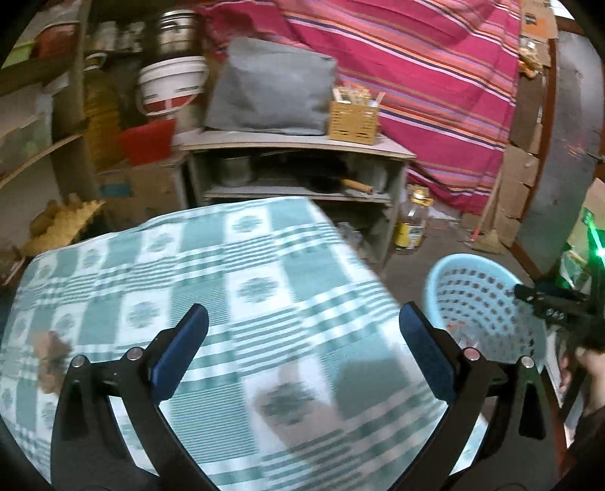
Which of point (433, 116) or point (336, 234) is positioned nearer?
point (336, 234)

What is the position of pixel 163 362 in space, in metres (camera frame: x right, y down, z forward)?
(-0.048, 0.043, 0.062)

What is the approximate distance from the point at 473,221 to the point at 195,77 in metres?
1.833

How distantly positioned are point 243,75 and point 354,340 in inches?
31.77

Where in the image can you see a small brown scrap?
[50, 358]

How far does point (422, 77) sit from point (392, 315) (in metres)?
1.116

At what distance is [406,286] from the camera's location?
96.7 cm

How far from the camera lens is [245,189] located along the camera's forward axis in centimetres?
83.8

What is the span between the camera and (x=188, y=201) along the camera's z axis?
2.466ft

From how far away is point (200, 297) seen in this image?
0.900 feet

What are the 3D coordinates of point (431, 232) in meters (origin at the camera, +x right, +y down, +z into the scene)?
(0.825, -0.054, 1.336)

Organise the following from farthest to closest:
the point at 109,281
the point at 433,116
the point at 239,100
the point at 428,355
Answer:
the point at 433,116 > the point at 239,100 > the point at 109,281 > the point at 428,355

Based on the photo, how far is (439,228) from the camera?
137.7 cm

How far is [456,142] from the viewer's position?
991 millimetres

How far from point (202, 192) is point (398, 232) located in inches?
35.76

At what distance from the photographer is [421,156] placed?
1.049 meters

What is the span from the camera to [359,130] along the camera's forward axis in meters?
0.677
